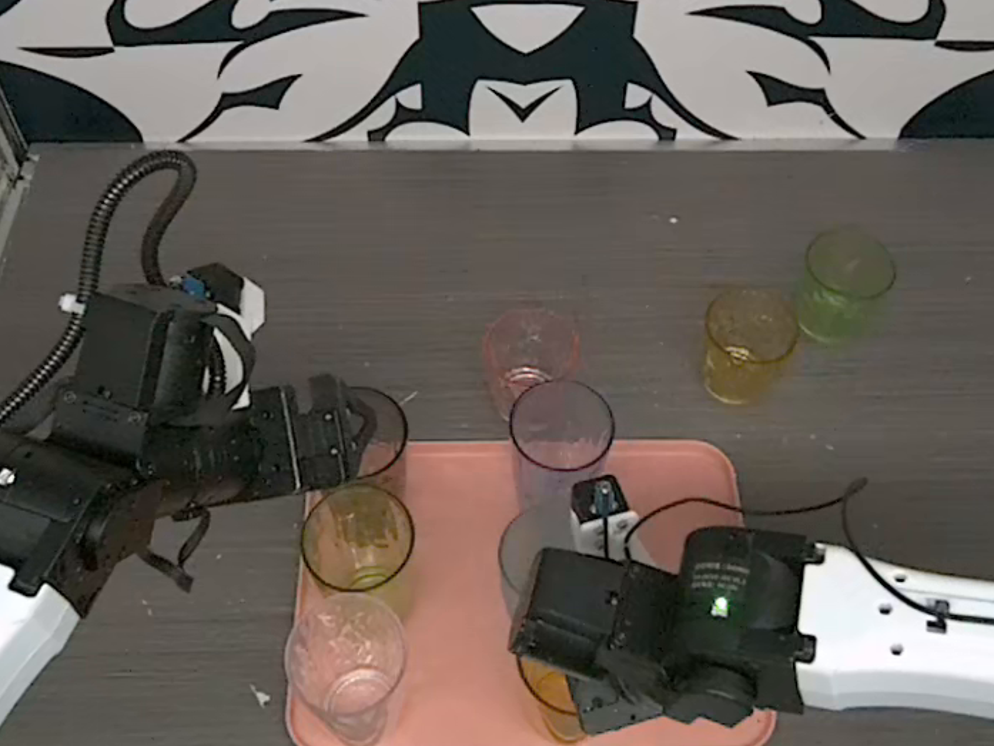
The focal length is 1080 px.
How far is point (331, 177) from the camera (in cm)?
126.8
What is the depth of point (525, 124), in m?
1.275
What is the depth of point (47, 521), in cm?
48.2
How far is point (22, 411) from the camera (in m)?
0.544
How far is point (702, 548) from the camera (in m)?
0.535
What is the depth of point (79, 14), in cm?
115.5
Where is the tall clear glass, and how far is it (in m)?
(347, 669), 0.850 m
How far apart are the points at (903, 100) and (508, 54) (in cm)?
46.3
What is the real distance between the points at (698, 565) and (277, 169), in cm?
84.2
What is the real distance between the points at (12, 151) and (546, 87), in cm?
62.4
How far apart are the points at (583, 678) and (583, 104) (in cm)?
78.3
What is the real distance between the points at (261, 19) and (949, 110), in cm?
78.7
